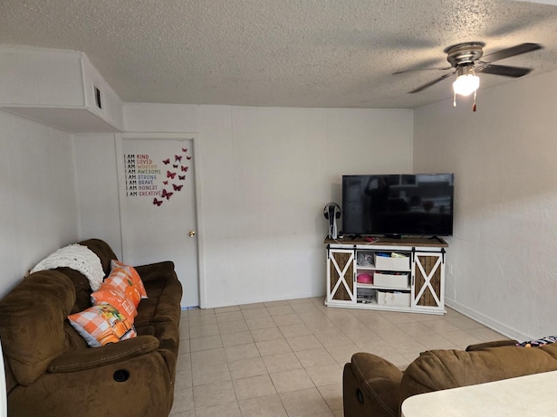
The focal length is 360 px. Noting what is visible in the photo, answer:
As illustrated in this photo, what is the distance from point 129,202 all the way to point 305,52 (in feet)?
8.66

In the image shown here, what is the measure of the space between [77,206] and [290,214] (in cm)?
236

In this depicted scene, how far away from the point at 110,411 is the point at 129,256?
7.86 feet

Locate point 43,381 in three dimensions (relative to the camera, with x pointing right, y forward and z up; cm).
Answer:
(-115, 177, -85)

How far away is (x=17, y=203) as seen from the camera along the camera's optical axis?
93.8 inches

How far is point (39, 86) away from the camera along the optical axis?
225 centimetres

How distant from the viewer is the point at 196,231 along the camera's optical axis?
4.18m

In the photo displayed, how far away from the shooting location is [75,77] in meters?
2.31

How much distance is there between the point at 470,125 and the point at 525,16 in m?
1.97

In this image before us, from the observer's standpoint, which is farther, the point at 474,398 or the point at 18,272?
the point at 18,272

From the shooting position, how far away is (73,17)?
180cm

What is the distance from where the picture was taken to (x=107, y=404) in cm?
182

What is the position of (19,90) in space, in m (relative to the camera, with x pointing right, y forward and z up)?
(-1.59, 2.21, 0.73)

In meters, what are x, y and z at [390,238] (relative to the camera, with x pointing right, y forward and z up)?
(1.34, 4.26, -0.35)

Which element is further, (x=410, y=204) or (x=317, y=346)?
(x=410, y=204)

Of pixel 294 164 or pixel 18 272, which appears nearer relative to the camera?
pixel 18 272

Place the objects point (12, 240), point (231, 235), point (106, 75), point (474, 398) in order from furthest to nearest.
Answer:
point (231, 235), point (106, 75), point (12, 240), point (474, 398)

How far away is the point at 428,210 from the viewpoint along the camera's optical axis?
3.97 metres

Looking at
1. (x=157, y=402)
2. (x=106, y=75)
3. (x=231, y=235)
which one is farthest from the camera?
(x=231, y=235)

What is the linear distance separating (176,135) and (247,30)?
2.25 m

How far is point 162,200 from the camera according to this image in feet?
13.4

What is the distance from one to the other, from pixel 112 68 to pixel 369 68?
1942 mm

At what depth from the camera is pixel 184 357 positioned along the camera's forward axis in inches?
124
